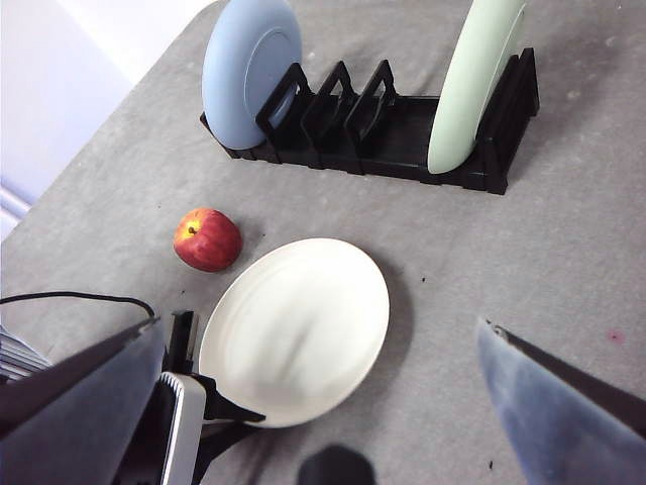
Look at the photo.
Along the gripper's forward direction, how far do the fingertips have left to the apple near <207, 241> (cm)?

about 35.8 centimeters

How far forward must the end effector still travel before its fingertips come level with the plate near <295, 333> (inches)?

about 11.0 inches

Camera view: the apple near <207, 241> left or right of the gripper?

left

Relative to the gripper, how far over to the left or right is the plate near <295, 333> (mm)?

left: 36 millimeters

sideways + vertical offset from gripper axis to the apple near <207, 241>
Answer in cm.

left: 13.7 centimeters and down: 11.2 centimeters

